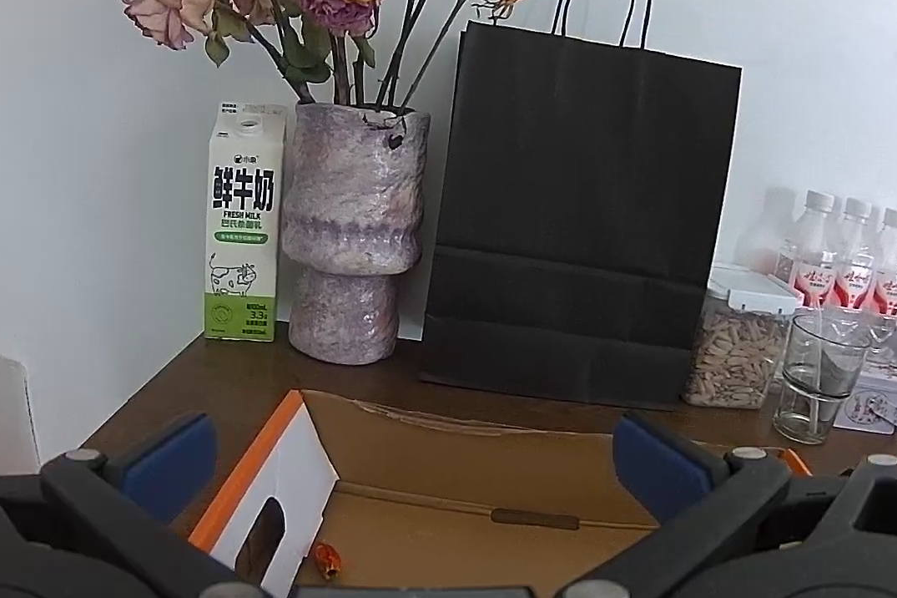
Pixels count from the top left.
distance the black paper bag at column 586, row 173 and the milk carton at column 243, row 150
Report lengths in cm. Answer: I'd say 31.4 centimeters.
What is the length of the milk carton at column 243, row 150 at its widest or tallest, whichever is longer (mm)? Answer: Roughly 231 millimeters at its longest.
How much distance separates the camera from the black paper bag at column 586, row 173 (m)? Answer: It's 0.528 meters away.
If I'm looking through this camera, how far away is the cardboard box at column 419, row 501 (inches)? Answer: 15.2 inches or so.
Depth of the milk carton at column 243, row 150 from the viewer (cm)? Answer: Looks like 56.4 centimeters.
